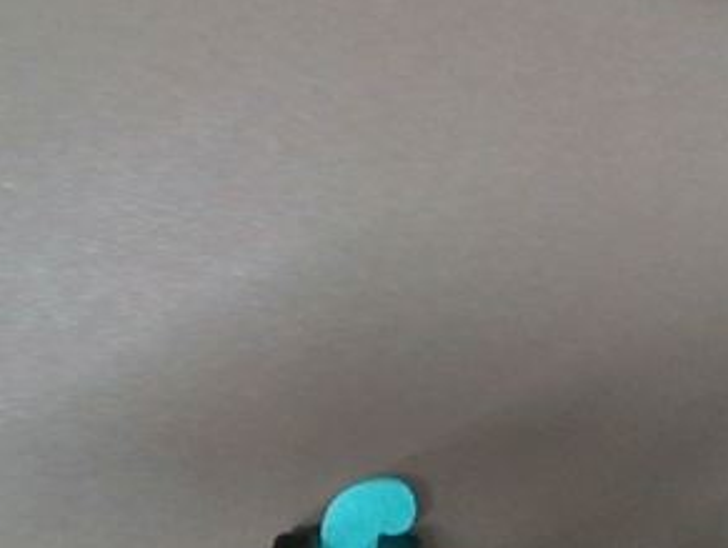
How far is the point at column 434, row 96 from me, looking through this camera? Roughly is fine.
It's about 17cm away.
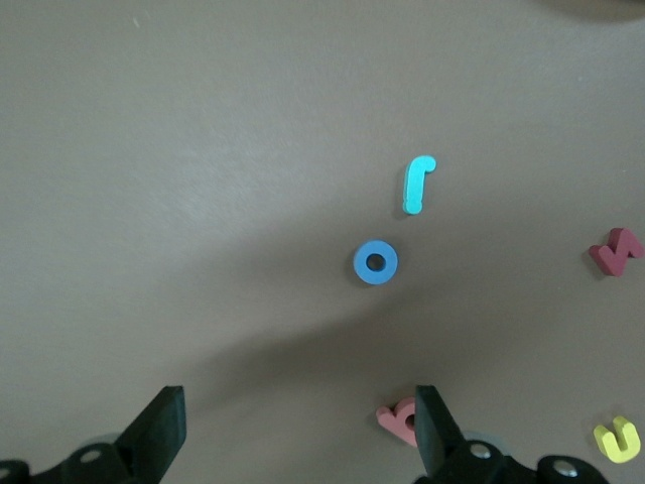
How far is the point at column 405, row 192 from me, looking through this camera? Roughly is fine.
It's about 22cm away.
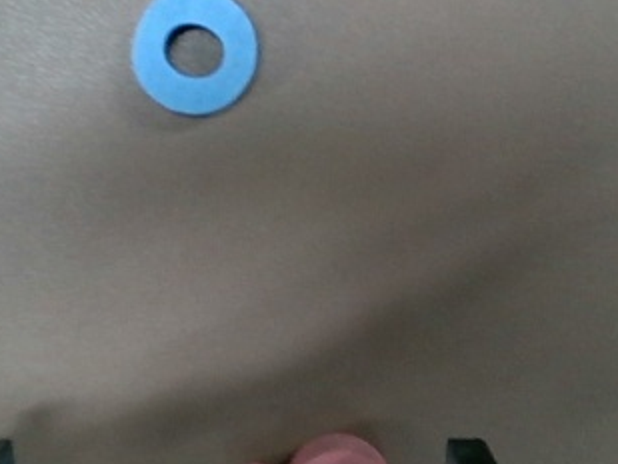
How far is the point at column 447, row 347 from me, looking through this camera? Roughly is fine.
It's about 18cm away.
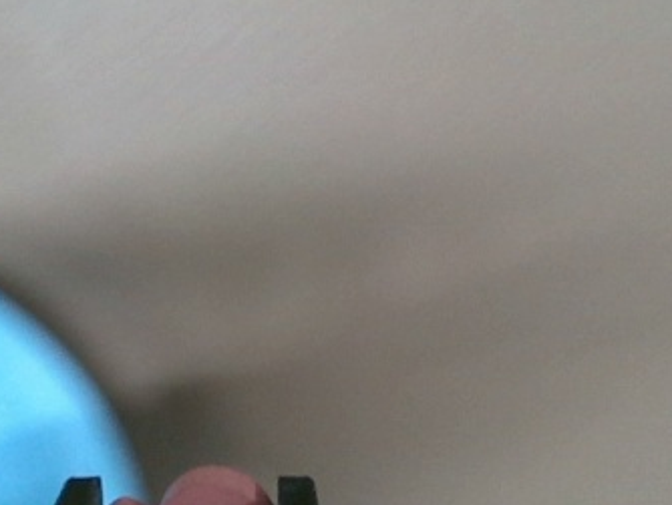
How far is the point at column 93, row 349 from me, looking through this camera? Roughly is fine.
It's about 23cm away.
